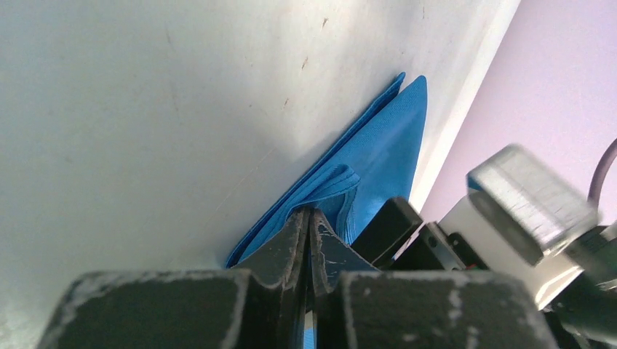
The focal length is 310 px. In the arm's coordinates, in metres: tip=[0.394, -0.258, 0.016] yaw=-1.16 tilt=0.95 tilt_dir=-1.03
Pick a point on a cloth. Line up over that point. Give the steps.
Cloth: pixel (348, 174)
Spot straight below the gripper: (296, 207)
Offset right in the image ≈ 0.025 m
Offset up in the image ≈ 0.010 m
Image right, in the arm's axes = (cos(yaw), sin(yaw)) = (cos(-1.16), sin(-1.16)) = (0.399, -0.917)
Image up, in the arm's axes = (-sin(yaw), cos(yaw)) = (0.917, 0.399)
Move = offset right × image right + offset up × image up = 0.025 × (0.399, -0.917) + 0.010 × (0.917, 0.399) = (0.019, -0.019) m
Goal = tip + move = (0.394, -0.258) + (0.019, -0.019) = (0.413, -0.277) m
Distance to move = √(0.019² + (-0.019)²) = 0.027 m
Lined up to begin with (within 0.02 m)? 0.027 ≥ 0.02, so no
